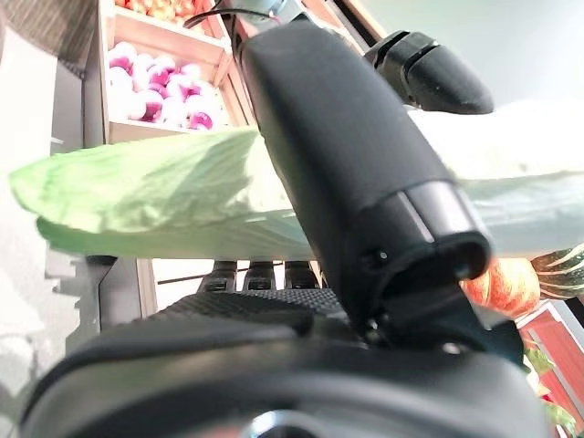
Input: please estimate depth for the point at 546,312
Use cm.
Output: The z-distance from the camera to the point at 546,312 is 52.0cm.
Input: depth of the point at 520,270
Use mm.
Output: Seen from the camera, the point at 520,270 lies at a depth of 421mm.
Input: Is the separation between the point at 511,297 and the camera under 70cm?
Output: yes
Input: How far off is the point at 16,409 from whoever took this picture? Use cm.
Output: In this image, the depth of the point at 16,409 is roughly 47.8cm.
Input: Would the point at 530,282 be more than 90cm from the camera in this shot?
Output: no
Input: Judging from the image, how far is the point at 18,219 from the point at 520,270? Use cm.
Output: The point at 18,219 and the point at 520,270 sit about 99.9cm from each other.
